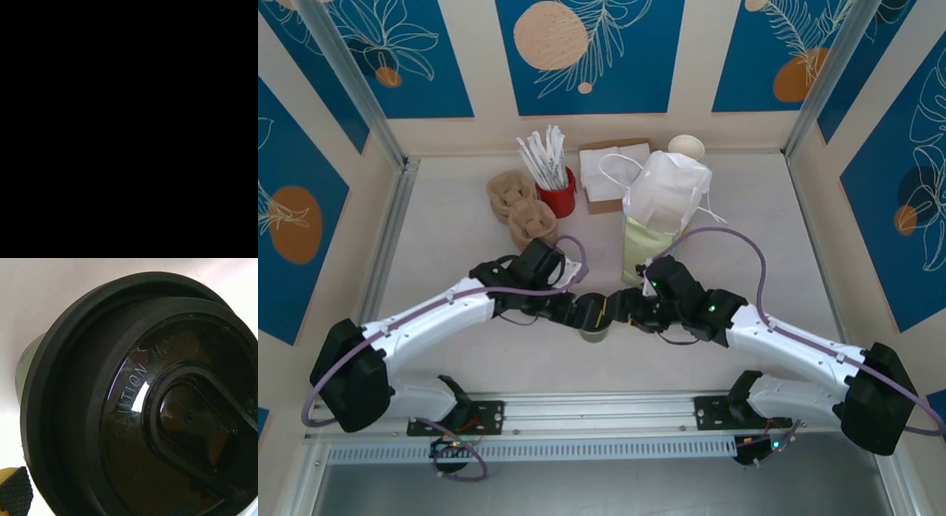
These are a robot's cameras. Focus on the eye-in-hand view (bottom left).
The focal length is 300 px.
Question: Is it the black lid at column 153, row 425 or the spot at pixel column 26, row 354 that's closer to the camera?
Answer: The black lid at column 153, row 425

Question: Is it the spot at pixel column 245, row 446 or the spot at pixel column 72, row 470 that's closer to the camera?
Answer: The spot at pixel column 72, row 470

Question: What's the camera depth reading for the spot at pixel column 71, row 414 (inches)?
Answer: Approx. 3.2 in

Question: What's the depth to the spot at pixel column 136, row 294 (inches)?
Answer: Approx. 3.9 in

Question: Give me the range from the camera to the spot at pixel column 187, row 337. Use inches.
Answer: Approx. 3.5 in

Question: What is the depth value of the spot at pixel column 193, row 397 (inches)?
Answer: Approx. 3.8 in

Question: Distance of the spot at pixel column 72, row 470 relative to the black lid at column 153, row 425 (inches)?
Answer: Approx. 1.0 in

